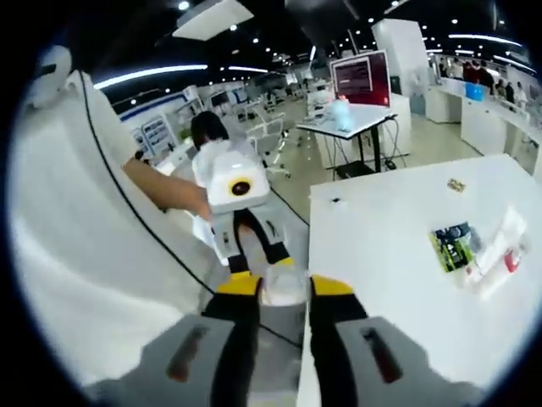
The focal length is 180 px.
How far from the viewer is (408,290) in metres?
0.247

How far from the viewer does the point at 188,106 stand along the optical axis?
435.0 cm

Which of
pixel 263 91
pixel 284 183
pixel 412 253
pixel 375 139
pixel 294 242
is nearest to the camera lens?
pixel 412 253

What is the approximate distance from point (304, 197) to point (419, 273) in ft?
5.224

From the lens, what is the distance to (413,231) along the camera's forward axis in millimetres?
342

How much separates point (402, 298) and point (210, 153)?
0.398 m

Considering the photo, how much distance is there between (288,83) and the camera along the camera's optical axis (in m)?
4.919

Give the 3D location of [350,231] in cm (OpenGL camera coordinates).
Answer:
(16.7, -8.4, -41.7)

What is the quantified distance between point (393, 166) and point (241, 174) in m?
2.019

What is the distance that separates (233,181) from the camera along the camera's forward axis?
7.18 inches

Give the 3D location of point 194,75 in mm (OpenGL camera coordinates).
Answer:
(-2467, 3396, -3602)

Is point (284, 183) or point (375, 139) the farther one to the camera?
point (284, 183)

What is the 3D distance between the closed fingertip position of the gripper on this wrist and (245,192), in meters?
0.108

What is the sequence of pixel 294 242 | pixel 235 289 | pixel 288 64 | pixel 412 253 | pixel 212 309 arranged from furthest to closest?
pixel 288 64, pixel 294 242, pixel 412 253, pixel 235 289, pixel 212 309

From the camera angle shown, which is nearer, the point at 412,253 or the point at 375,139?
the point at 412,253

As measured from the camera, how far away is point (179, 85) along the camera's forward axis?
366.9 cm

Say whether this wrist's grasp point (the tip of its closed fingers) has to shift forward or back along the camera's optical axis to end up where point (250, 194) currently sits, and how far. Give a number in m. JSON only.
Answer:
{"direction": "forward", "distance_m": 0.075}

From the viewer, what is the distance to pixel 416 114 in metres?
2.881

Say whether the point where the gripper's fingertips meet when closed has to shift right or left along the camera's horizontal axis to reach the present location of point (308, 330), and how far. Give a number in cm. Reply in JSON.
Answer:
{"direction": "right", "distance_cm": 3.6}

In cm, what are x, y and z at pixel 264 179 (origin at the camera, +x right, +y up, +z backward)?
(-2.1, 2.2, -20.3)

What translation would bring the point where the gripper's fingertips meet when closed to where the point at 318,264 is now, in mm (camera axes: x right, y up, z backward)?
(67, -93, -251)

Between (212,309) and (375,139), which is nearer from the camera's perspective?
(212,309)

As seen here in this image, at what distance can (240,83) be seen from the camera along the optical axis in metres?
4.954

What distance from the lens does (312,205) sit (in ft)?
1.788

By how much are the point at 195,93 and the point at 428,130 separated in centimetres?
575.0

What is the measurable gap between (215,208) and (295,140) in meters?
3.340

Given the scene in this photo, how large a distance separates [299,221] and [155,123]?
537.2 cm
